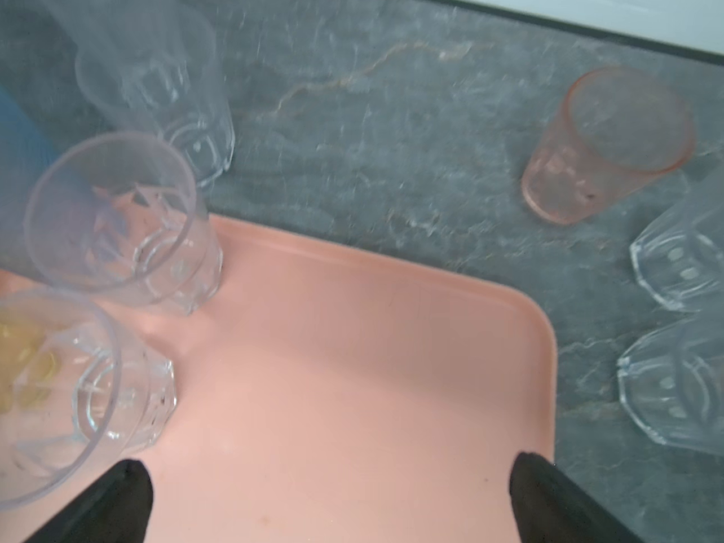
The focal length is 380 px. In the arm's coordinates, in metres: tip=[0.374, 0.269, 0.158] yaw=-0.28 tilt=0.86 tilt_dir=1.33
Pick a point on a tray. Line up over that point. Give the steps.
Tray: pixel (366, 372)
Spot straight below the gripper: (334, 444)
Error right in the image ≈ 0.021 m
Error up in the image ≈ 0.040 m
Image right, in the arm's axes = (cos(yaw), sin(yaw)) = (cos(-0.28), sin(-0.28)) = (0.961, -0.276)
Image up, in the arm's axes = (-sin(yaw), cos(yaw)) = (0.276, 0.961)
Move = error right · image right + error up · image up = 0.021 · (0.961, -0.276) + 0.040 · (0.276, 0.961) = (0.031, 0.033) m
Goal = tip + move = (0.374, 0.269) + (0.031, 0.033) = (0.405, 0.302) m
Length of the move = √(0.031² + 0.033²) = 0.045 m
Lined up already (within 0.02 m)? 0.045 ≥ 0.02, so no
